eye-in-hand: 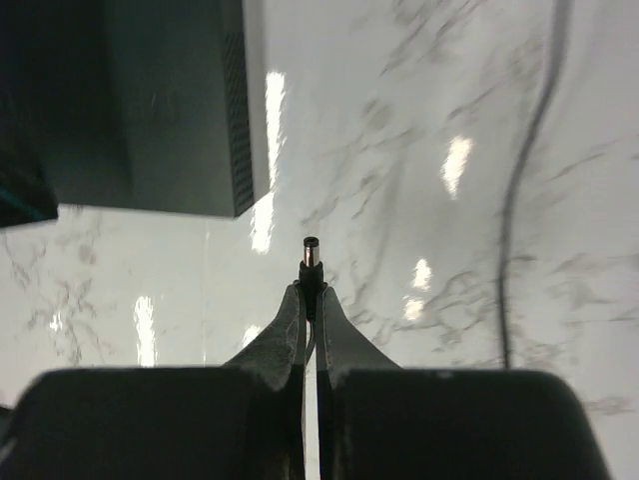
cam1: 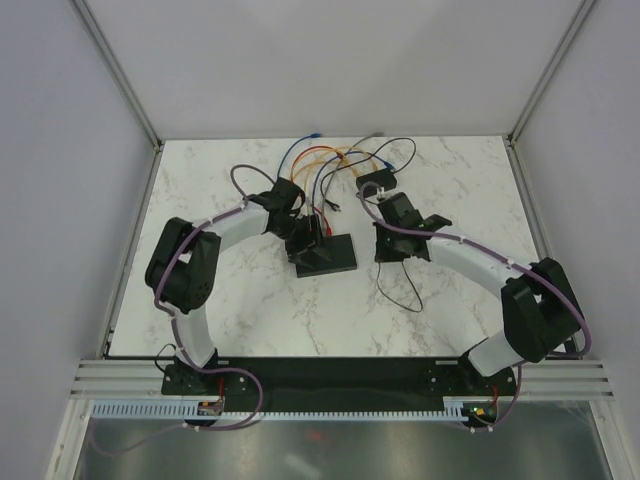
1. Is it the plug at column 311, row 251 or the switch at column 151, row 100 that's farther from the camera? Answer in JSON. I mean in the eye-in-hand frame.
{"estimate": "switch"}
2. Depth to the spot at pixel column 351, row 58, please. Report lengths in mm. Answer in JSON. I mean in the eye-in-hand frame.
{"estimate_mm": 167}
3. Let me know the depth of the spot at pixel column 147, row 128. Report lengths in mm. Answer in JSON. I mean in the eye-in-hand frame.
{"estimate_mm": 172}
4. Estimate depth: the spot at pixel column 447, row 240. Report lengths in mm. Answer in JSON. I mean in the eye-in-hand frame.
{"estimate_mm": 189}
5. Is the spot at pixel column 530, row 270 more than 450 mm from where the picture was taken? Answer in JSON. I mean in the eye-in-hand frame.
{"estimate": false}
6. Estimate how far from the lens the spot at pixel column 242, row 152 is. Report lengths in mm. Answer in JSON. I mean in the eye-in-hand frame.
{"estimate_mm": 181}
